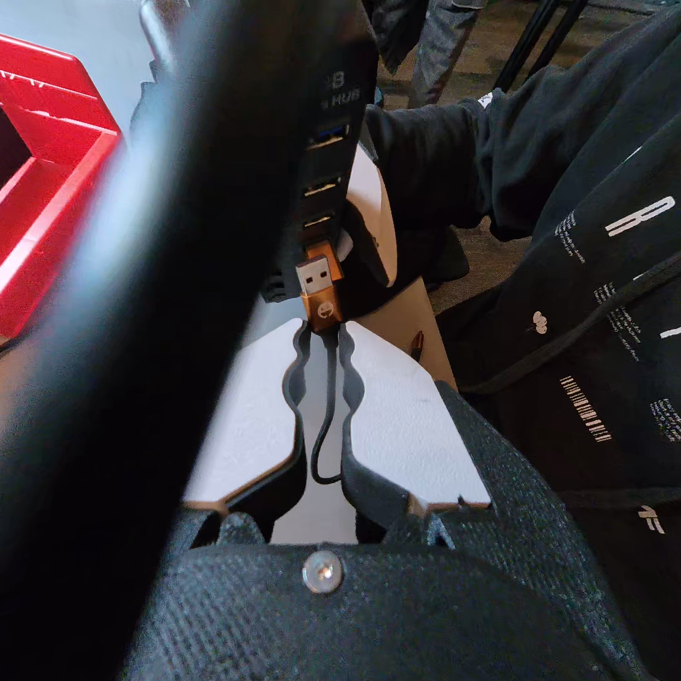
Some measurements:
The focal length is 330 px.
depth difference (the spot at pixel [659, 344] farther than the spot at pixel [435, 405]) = 5 inches.
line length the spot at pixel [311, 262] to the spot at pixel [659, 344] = 9 inches.
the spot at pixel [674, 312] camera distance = 8 inches.
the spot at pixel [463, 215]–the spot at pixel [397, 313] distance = 5 inches.
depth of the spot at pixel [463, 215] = 14 inches.
